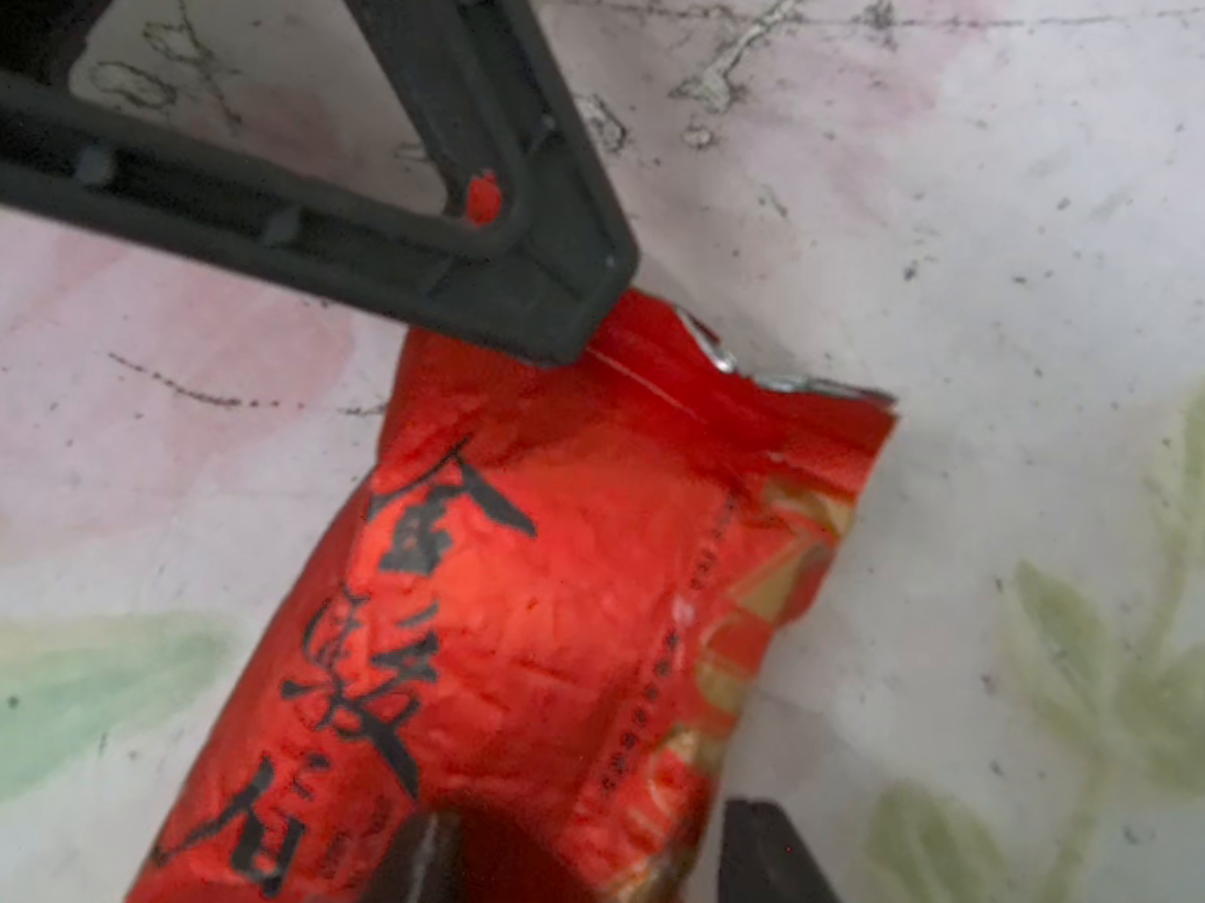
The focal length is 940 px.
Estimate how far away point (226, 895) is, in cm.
9.5
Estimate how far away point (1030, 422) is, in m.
0.13
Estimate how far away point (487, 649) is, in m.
0.10
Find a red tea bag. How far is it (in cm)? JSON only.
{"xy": [507, 659], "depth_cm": 9.6}
